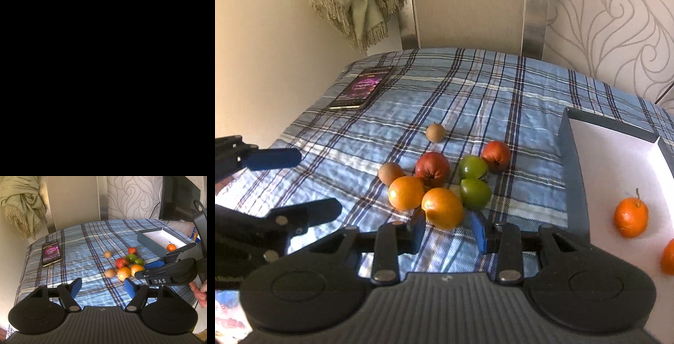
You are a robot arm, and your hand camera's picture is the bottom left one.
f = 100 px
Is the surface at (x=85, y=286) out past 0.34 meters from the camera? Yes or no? no
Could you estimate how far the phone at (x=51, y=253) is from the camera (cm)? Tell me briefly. The camera is separated from the phone at (x=51, y=253) by 33.0 centimeters.
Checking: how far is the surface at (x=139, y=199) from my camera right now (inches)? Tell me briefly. In camera coordinates, the surface at (x=139, y=199) has a depth of 24.6 inches.
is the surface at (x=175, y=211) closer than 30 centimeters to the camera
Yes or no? no
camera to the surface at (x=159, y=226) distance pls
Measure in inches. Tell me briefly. Seen from the camera, the surface at (x=159, y=226) lies at a depth of 20.7 inches.
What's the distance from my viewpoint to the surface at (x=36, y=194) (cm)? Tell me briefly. The distance from the camera to the surface at (x=36, y=194) is 32.7 centimeters.
